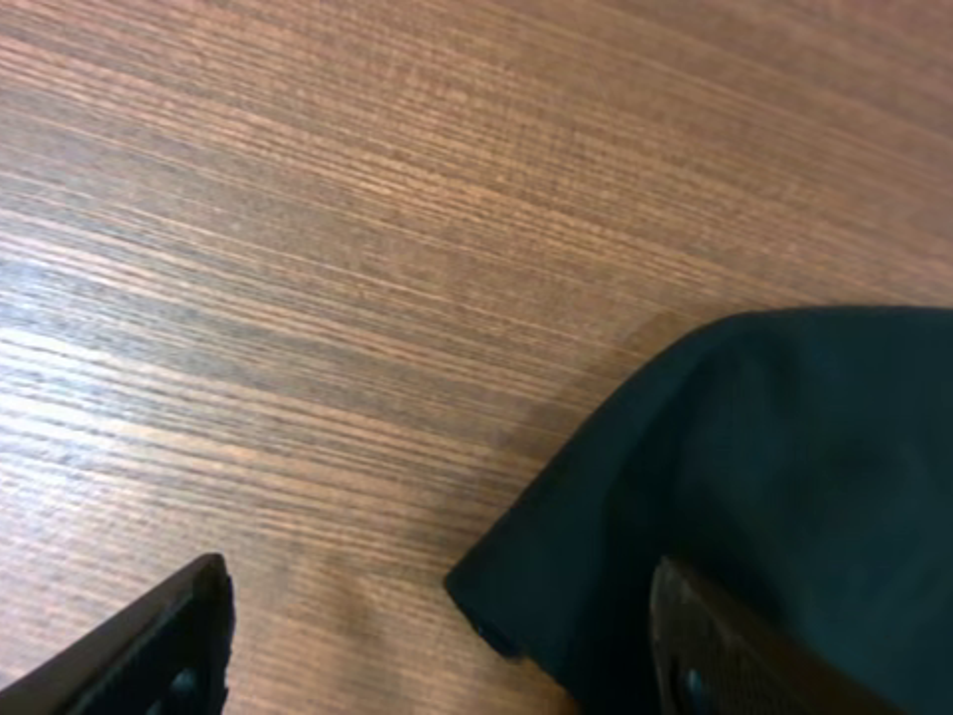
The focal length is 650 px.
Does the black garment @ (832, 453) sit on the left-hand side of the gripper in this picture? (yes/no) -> No.
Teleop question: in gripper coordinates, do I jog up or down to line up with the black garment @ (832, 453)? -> down
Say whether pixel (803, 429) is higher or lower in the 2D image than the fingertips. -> Higher.
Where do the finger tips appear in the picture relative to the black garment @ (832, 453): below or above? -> Below.
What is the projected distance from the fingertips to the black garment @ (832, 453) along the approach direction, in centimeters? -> 7.0
